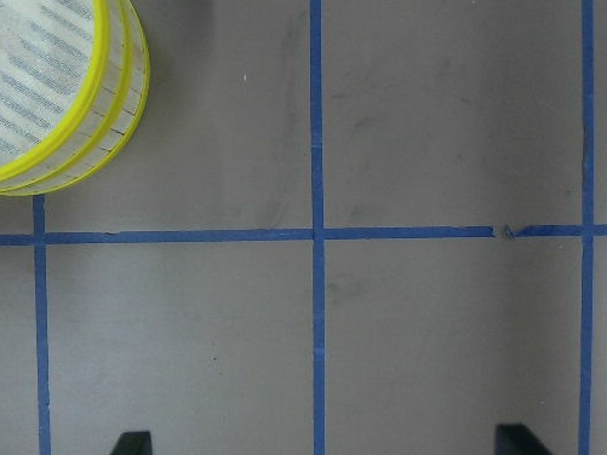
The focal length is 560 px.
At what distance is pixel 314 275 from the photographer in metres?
0.495

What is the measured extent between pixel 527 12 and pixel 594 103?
9.9 centimetres

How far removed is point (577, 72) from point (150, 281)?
0.416 m

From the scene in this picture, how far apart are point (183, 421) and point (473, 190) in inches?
12.92

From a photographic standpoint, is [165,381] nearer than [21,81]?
No

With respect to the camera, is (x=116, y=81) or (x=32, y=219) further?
(x=32, y=219)

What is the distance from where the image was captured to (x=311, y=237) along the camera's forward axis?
19.43 inches

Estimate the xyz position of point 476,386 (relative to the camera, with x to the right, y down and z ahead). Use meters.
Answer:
(0.154, 0.142, 0.506)

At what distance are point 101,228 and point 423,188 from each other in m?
0.285

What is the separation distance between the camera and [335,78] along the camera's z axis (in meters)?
0.488

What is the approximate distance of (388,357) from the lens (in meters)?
0.501

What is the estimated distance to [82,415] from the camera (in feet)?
1.609

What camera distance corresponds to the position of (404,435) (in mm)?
504

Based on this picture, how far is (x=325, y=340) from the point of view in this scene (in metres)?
0.497

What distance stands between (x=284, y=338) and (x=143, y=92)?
245mm

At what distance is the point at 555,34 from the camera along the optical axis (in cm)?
49.5

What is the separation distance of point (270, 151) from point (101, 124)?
0.478 ft

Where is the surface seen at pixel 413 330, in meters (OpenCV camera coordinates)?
(0.098, 0.092, 0.501)

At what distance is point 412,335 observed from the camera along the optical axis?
1.644ft

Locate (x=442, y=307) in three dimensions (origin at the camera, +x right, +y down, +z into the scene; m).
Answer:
(0.123, 0.071, 0.501)
